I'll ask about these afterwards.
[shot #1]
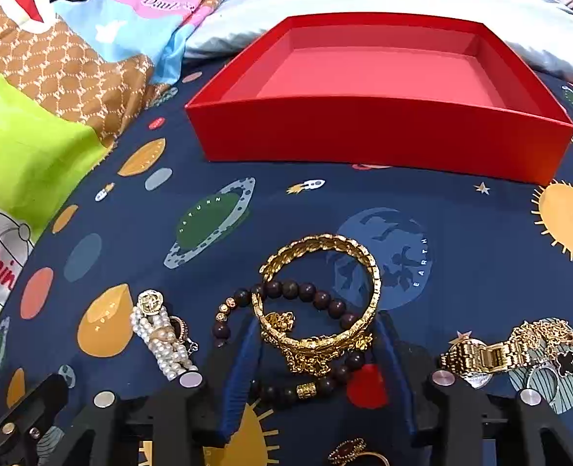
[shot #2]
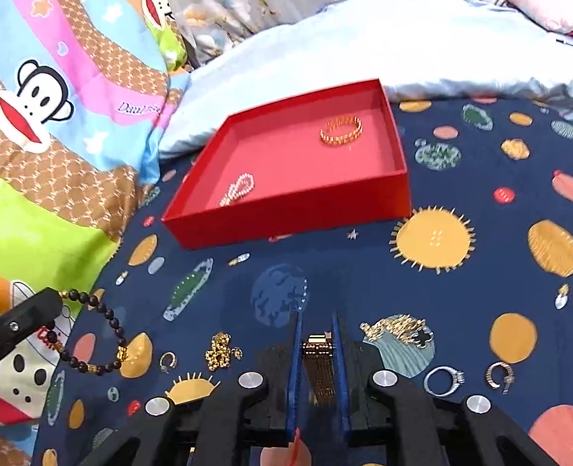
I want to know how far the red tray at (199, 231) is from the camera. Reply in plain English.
As far as I can tell, the red tray at (199, 231) is 11.8 in from the camera.
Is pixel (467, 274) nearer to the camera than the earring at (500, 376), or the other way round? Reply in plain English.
In the depth comparison of the earring at (500, 376) and pixel (467, 274), the closer one is the earring at (500, 376).
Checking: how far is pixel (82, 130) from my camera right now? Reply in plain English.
As far as I can tell, pixel (82, 130) is 19.7 in from the camera.
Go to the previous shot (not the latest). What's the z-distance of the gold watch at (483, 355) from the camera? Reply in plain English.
The gold watch at (483, 355) has a depth from the camera of 3.7 in.
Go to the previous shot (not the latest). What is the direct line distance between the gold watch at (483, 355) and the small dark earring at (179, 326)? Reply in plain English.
Going straight from the gold watch at (483, 355) to the small dark earring at (179, 326) covers 5.4 in.
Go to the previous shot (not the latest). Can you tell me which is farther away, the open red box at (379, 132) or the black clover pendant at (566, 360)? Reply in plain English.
Of the pair the open red box at (379, 132) and the black clover pendant at (566, 360), the one farther out is the open red box.
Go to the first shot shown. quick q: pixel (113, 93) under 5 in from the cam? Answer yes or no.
No.
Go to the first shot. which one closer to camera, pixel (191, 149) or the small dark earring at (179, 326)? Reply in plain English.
The nearer to the camera, of pixel (191, 149) and the small dark earring at (179, 326), is the small dark earring at (179, 326).
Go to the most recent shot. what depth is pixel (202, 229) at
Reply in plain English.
Measured from the camera, pixel (202, 229) is 11.7 in away.
